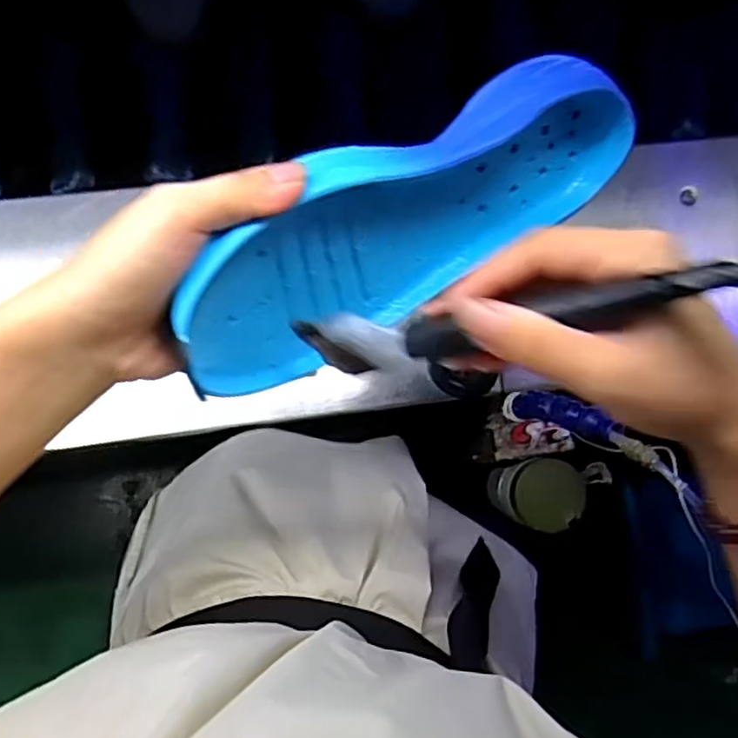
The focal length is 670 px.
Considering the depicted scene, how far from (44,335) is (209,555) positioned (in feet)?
0.661

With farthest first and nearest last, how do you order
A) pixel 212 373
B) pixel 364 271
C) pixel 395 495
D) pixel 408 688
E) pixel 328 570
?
pixel 395 495 → pixel 328 570 → pixel 364 271 → pixel 212 373 → pixel 408 688

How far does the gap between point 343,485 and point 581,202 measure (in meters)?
0.238

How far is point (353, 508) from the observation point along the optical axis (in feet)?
1.447

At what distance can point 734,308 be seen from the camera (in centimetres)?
73.8

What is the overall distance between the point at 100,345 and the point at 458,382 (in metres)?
0.413

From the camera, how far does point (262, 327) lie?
1.000 feet

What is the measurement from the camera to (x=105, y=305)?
0.249m

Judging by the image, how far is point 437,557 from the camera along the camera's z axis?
1.582 feet

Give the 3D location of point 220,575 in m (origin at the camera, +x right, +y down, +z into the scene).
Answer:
(-0.088, 0.123, 0.397)

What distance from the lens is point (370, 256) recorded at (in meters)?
0.336

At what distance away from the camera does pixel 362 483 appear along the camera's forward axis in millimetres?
467

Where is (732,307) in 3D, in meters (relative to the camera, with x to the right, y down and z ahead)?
(0.402, -0.068, 0.739)

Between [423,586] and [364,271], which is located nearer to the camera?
[364,271]

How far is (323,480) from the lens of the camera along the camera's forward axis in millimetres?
471

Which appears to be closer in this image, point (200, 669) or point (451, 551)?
point (200, 669)

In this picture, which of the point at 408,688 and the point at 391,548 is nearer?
the point at 408,688

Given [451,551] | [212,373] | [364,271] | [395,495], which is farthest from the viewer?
[451,551]

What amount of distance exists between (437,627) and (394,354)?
0.662 feet

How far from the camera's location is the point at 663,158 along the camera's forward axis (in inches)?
28.11

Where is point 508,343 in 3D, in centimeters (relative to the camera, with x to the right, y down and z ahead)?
(4.8, -0.9, 23.3)

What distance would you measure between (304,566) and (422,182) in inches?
8.85

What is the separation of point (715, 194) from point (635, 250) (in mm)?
593
